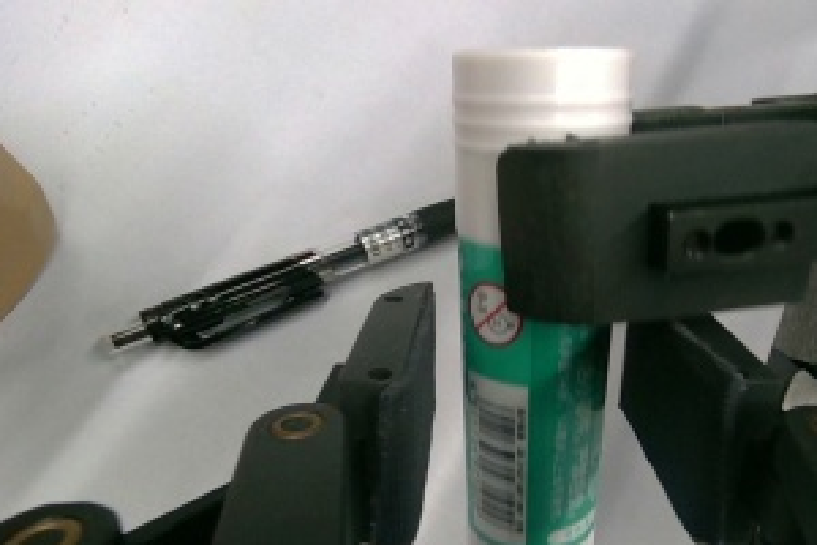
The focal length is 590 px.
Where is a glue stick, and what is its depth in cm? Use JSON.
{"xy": [532, 450], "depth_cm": 9.9}
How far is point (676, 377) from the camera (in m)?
0.08
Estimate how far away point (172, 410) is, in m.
0.16
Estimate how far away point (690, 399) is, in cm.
7.8
